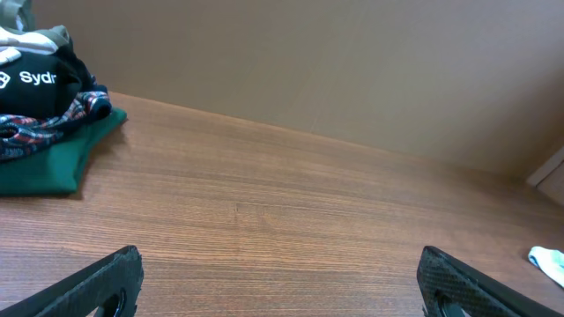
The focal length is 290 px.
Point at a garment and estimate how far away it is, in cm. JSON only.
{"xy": [46, 173], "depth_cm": 29.1}
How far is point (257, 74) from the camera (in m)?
0.572
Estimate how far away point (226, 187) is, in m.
0.403
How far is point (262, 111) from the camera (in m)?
0.618
